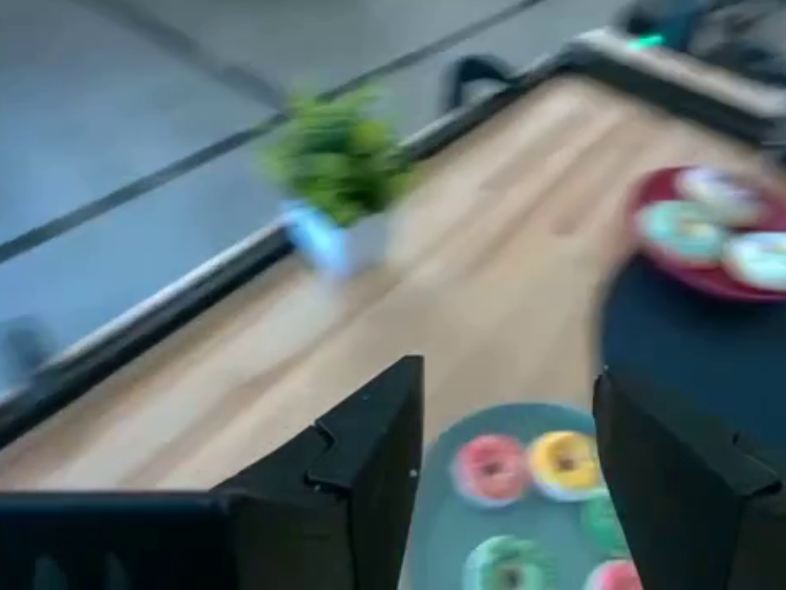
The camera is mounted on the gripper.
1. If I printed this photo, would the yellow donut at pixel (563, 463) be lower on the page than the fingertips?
yes
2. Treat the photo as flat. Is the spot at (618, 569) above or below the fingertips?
below
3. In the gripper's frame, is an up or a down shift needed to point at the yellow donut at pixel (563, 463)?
down
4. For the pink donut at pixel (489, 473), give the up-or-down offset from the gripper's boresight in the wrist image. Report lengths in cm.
18 down
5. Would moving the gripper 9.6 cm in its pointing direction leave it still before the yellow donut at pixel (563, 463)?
yes
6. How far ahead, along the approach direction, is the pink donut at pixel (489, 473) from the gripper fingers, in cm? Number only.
21
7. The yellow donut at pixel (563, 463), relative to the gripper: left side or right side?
right
